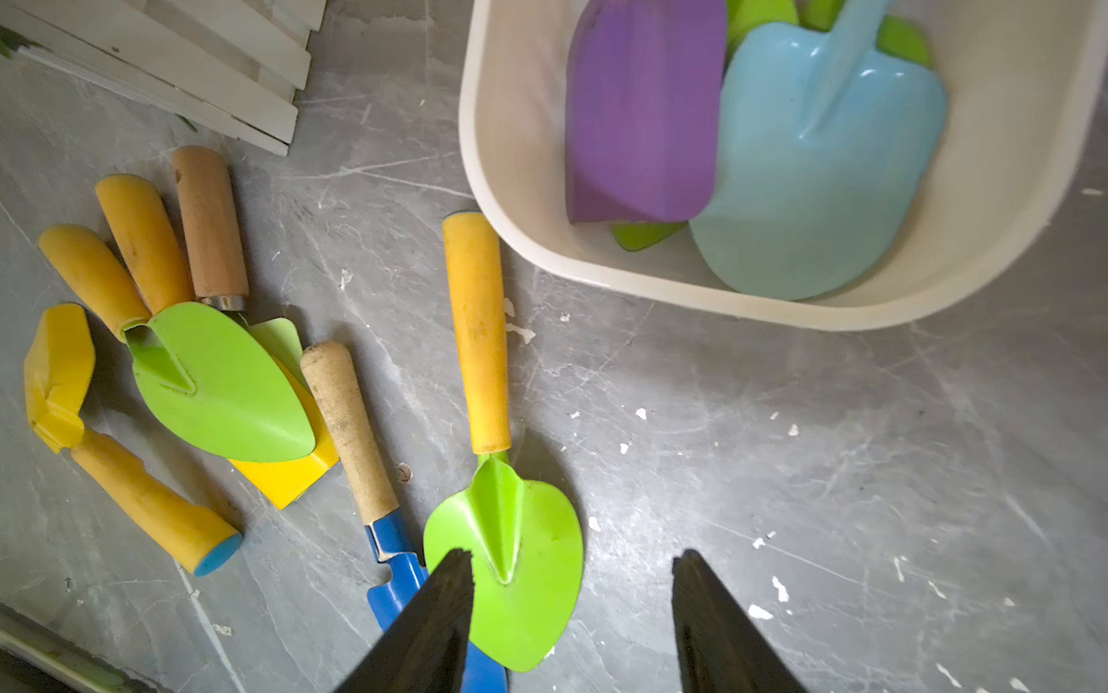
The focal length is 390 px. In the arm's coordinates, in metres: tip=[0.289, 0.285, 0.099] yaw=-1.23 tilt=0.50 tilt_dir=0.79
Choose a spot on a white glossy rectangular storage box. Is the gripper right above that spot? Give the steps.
White glossy rectangular storage box: pixel (1021, 53)
Spot straight below the gripper: (612, 458)
Error right in the picture ≈ 0.114 m
Error up in the picture ≈ 0.124 m
Picture right, in the arm's axes = (cos(yaw), sin(yaw)) = (cos(-1.23), sin(-1.23)) = (0.334, -0.942)
Picture up, in the arm's axes = (-sin(yaw), cos(yaw)) = (0.942, 0.334)
Move = error right · picture right + error up · picture up = 0.114 · (0.334, -0.942) + 0.124 · (0.942, 0.334) = (0.155, -0.066) m
Target = tip + move = (0.289, 0.285) + (0.155, -0.066) = (0.444, 0.219) m
Length of the move = √(0.155² + (-0.066)²) = 0.168 m
Lined up (within 0.02 m)? 0.168 ≥ 0.02, so no
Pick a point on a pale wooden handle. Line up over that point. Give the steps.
Pale wooden handle: pixel (325, 362)
Spot straight below the gripper: (612, 458)
Error right in the picture ≈ -0.143 m
Error up in the picture ≈ 0.041 m
Picture right, in the arm's axes = (cos(yaw), sin(yaw)) = (cos(-1.23), sin(-1.23)) = (0.334, -0.942)
Picture up, in the arm's axes = (-sin(yaw), cos(yaw)) = (0.942, 0.334)
Move = error right · picture right + error up · picture up = -0.143 · (0.334, -0.942) + 0.041 · (0.942, 0.334) = (-0.009, 0.148) m
Target = tip + move = (0.289, 0.285) + (-0.009, 0.148) = (0.280, 0.433) m
Length of the move = √((-0.009)² + 0.148²) = 0.148 m
Lined up before the move (within 0.02 m)? 0.148 ≥ 0.02, so no
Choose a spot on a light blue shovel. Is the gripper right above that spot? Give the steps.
Light blue shovel: pixel (833, 114)
Spot straight below the gripper: (612, 458)
Error right in the picture ≈ 0.082 m
Error up in the picture ≈ 0.130 m
Picture right, in the arm's axes = (cos(yaw), sin(yaw)) = (cos(-1.23), sin(-1.23)) = (0.334, -0.942)
Picture up, in the arm's axes = (-sin(yaw), cos(yaw)) = (0.942, 0.334)
Move = error right · picture right + error up · picture up = 0.082 · (0.334, -0.942) + 0.130 · (0.942, 0.334) = (0.150, -0.034) m
Target = tip + move = (0.289, 0.285) + (0.150, -0.034) = (0.439, 0.251) m
Length of the move = √(0.150² + (-0.034)²) = 0.154 m
Lined up (within 0.02 m)? 0.154 ≥ 0.02, so no
